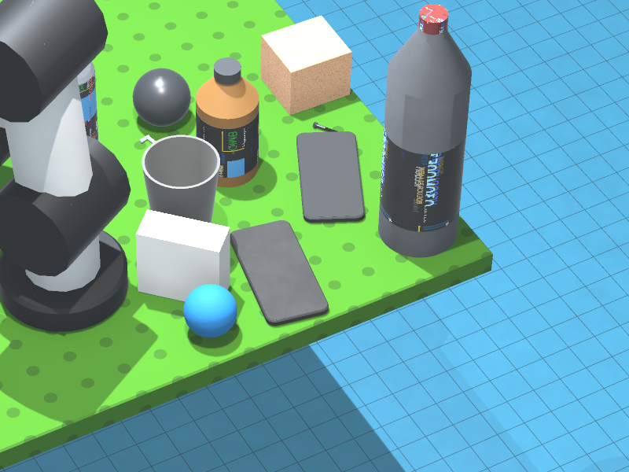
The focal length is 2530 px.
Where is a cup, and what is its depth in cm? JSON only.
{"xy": [182, 176], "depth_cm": 276.4}
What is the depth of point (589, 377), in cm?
372.8
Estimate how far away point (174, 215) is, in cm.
268.0
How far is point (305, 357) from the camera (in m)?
3.74
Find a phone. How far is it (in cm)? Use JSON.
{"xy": [329, 177], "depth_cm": 284.4}
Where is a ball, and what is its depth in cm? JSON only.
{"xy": [161, 97], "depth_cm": 286.1}
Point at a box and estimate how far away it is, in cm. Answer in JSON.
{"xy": [181, 255], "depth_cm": 266.4}
